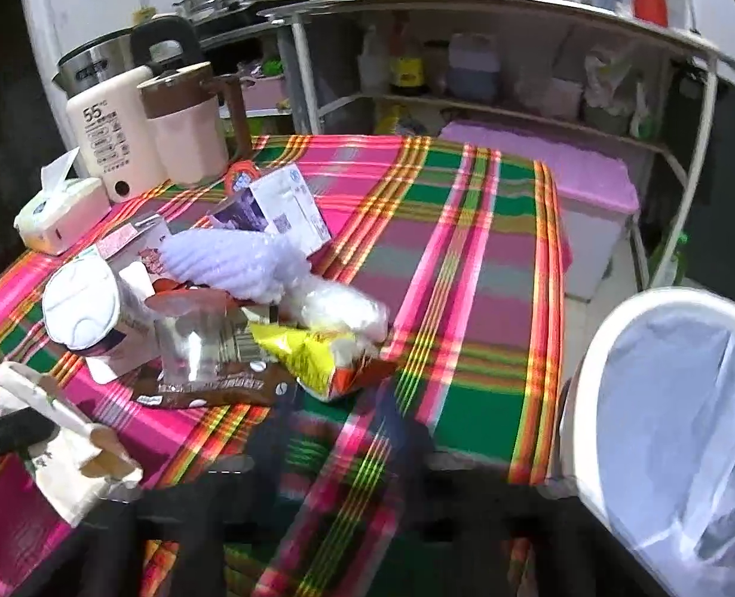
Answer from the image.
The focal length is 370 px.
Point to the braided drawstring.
I can't find the braided drawstring in this picture.

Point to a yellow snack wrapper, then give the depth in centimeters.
x=320, y=354, 14.6 centimeters

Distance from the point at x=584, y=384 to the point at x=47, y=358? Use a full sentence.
The direct distance between the point at x=47, y=358 and the point at x=584, y=384 works out to 34.4 centimeters.

